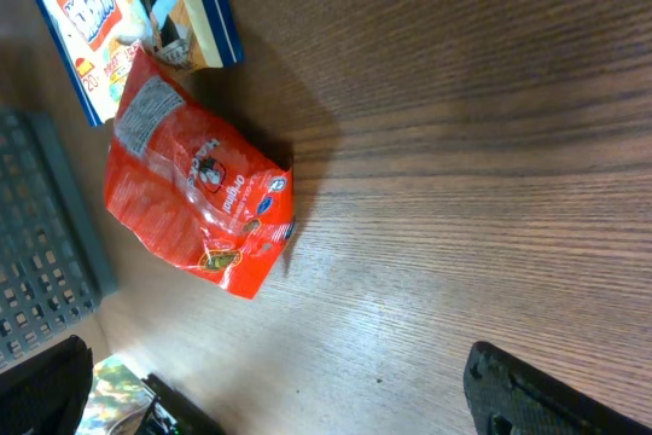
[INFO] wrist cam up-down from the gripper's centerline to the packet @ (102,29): 7.7 centimeters up
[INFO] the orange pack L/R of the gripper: Left
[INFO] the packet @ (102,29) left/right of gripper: Left
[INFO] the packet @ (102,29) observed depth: 27.3 centimeters
